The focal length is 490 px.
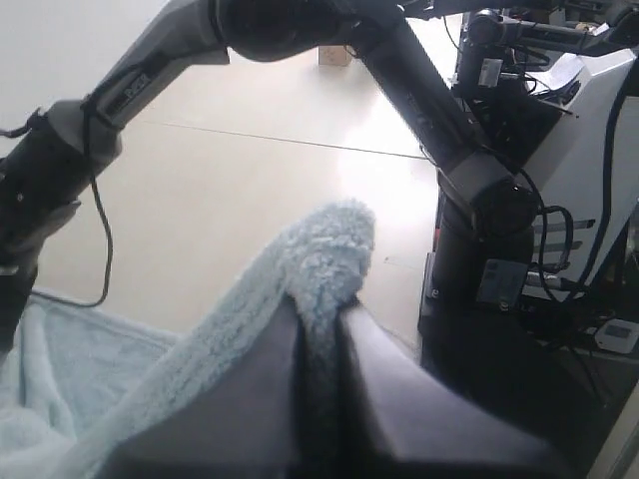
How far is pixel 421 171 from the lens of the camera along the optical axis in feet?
2.557

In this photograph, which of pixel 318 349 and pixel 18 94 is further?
pixel 18 94

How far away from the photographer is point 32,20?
773 mm

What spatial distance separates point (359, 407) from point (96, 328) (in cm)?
51.6

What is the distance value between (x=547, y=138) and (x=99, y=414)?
3.935ft

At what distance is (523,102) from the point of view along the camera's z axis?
1.197m

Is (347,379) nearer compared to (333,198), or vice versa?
(347,379)

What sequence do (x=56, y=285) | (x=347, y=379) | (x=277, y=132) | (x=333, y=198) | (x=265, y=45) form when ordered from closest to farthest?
(x=347, y=379)
(x=265, y=45)
(x=56, y=285)
(x=333, y=198)
(x=277, y=132)

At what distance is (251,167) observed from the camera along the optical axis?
793 mm

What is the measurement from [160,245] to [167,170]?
19.7 cm

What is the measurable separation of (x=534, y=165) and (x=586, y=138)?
0.163m

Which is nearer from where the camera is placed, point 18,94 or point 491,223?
point 491,223

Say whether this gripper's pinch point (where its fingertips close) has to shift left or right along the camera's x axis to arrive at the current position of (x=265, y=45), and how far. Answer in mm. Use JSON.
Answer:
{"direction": "left", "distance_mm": 41}

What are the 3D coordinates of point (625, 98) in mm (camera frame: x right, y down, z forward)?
(674, -260, 1087)

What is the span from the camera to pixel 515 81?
1155 millimetres

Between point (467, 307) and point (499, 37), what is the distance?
74.9cm

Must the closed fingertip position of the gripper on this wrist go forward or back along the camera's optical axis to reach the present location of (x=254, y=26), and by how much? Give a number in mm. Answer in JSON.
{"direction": "forward", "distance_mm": 242}

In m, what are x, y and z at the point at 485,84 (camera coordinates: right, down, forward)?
(0.366, -0.289, 1.075)

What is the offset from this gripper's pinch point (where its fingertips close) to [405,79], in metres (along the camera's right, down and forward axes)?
(0.069, -0.142, 0.274)

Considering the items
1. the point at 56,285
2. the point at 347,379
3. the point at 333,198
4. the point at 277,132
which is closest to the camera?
the point at 347,379

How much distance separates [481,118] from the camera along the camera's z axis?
125.6cm

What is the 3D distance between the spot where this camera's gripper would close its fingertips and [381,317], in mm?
417

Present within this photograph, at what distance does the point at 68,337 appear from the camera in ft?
1.667

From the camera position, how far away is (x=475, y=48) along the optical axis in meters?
1.050

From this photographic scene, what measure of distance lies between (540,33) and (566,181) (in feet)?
1.267

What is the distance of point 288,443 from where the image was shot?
0.056 metres

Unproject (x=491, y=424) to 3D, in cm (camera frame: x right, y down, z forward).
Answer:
(2.2, 2.6, 6.2)
